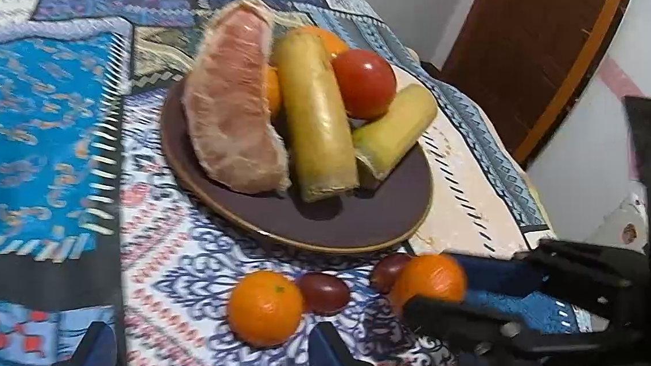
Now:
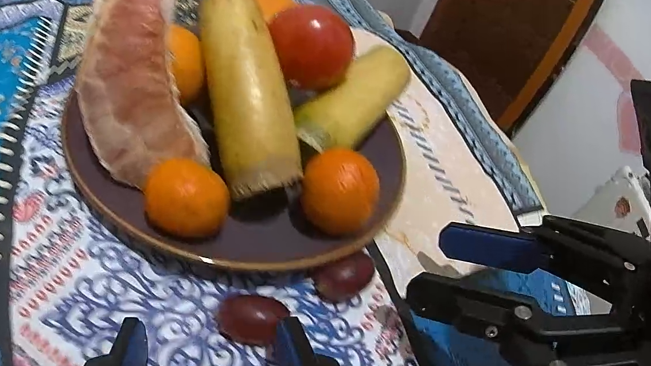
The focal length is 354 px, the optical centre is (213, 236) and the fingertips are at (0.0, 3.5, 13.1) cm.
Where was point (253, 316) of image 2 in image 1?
[322, 289]
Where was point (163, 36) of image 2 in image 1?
[262, 67]
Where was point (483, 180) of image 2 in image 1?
[495, 201]
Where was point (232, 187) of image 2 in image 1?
[306, 189]
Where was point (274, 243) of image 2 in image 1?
[338, 233]
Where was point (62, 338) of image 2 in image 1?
[172, 301]
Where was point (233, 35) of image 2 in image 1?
[308, 71]
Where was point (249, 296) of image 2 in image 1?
[319, 274]
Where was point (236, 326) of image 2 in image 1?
[309, 298]
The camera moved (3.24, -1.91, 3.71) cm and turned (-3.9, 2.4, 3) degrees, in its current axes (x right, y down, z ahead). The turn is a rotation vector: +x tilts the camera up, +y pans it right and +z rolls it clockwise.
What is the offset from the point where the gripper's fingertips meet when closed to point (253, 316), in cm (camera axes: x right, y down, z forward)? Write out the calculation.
Match in image 1: (322, 289)
Lens distortion: small
Without the rotation = (322, 289) rotated by (3.9, -2.4, -3) degrees = (307, 259)
Disparity in y = 259 − 316 = -57 px
Pixels from centre = 259 − 236 = 23 px
Depth = (focal length × move down − pixels from centre × move ahead) / disparity = (354 × (-1.91) − 23 × 3.71) / (-57) = (-676.14 − 85.33) / (-57) = -761.47 / (-57) = 13.4 cm
Right of the camera = (x − centre x) × depth / focal length = (253 − 213) × 13.4 / 354 = 1.5 cm
Down from the camera = (y − centre y) × depth / focal length = (316 − 236) × 13.4 / 354 = 3.0 cm
From the fingertips = (right, down, depth) − fingertips = (1.5, 3.0, 13.4) − (0.0, 3.5, 13.1) = (1.5, -0.5, 0.3) cm
Between the fingers? yes
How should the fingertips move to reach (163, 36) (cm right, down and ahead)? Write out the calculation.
Match in image 1: (262, 67)
Lens distortion: too large to triangulate
Depth by eye ≈ 12.1 cm
Right of the camera ≈ -1.9 cm
Down from the camera ≈ -7.8 cm
From the fingertips = (right, down, depth) − fingertips = (-1.9, -7.8, 12.1) − (0.0, 3.5, 13.1) = (-1.9, -11.3, -1.0) cm
Between the fingers? no
